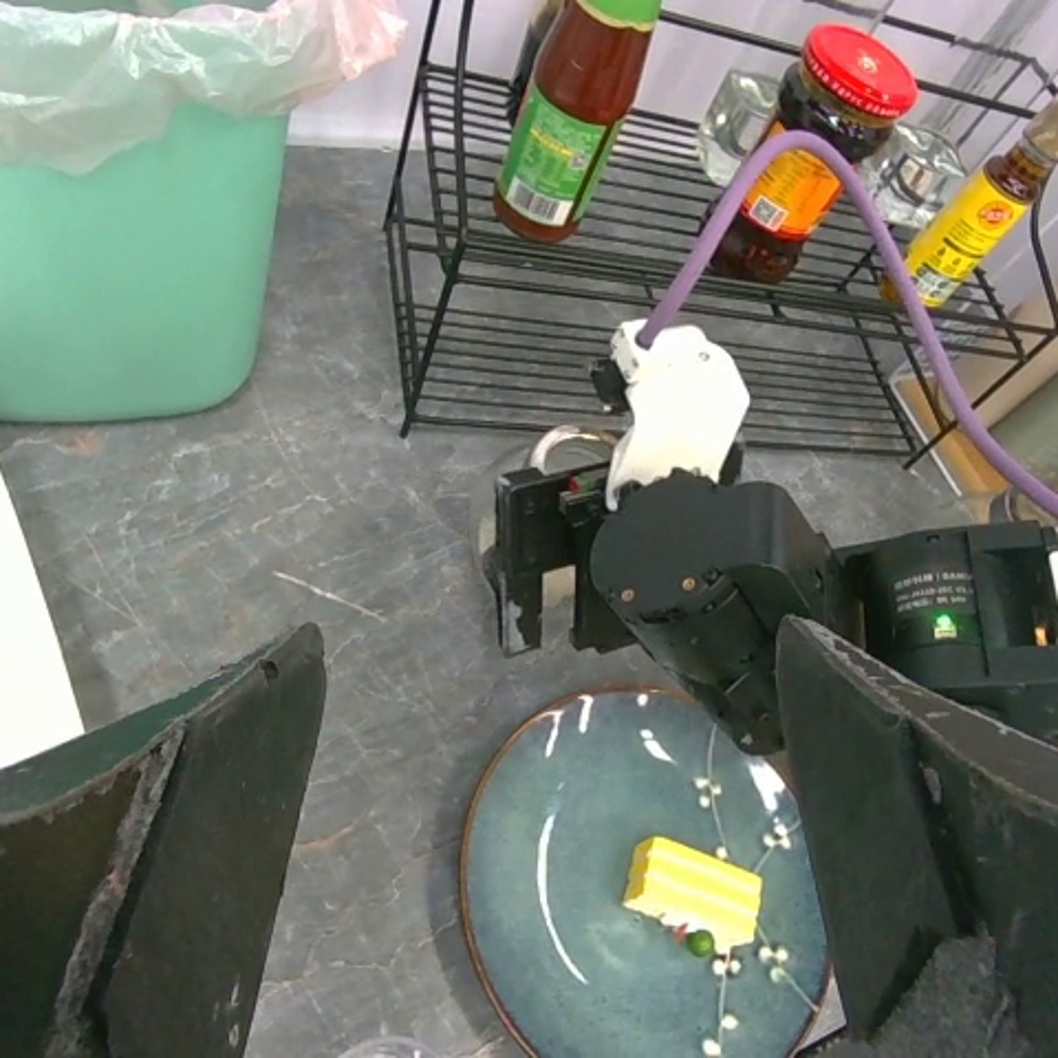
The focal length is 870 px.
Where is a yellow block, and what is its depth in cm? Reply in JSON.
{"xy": [686, 887], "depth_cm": 44.3}
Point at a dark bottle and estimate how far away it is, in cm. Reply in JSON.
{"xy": [587, 71], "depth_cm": 40.9}
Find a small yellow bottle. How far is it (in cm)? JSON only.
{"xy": [999, 192], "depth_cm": 50.2}
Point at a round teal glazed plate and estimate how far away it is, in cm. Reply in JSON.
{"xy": [613, 770], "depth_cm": 49.1}
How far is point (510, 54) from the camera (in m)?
0.721
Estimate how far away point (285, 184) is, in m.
0.657
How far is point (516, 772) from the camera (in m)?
0.462
